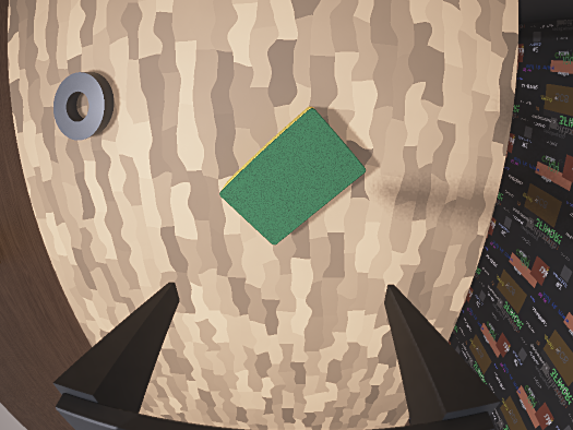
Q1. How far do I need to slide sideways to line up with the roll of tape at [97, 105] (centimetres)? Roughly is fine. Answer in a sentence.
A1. To be in line with the roll of tape at [97, 105], the fingertips should slide 19 cm left.

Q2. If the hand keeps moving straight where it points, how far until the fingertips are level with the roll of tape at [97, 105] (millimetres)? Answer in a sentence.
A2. Along the tool axis, the roll of tape at [97, 105] sits beyond the tool tip by 171 mm.

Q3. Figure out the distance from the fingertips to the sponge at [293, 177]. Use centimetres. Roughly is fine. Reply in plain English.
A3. Straight-line range from the fingertips to the sponge at [293, 177]: 17 cm.

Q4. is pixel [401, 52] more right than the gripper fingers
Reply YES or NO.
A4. YES.

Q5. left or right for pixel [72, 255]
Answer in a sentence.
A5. Measured against the claw, pixel [72, 255] lies left.

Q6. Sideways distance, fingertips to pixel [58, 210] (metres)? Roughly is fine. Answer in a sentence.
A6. The lateral move that lines the hand up with pixel [58, 210] is 0.30 m left.

